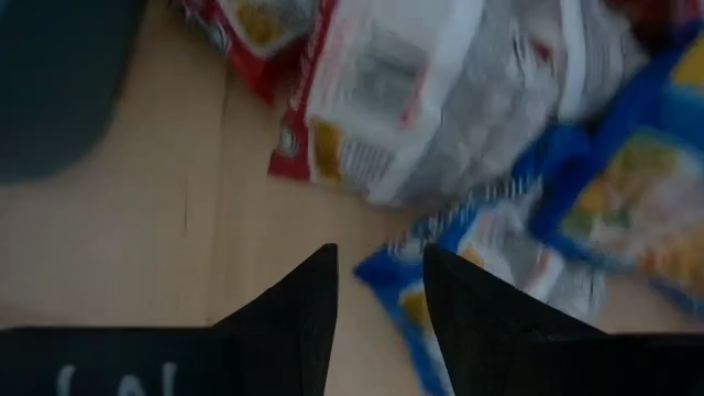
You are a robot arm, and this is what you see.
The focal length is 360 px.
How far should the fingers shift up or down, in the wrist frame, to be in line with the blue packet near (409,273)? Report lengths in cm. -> Down 0.8 cm.
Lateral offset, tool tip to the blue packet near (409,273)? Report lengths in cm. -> Right 0.8 cm.
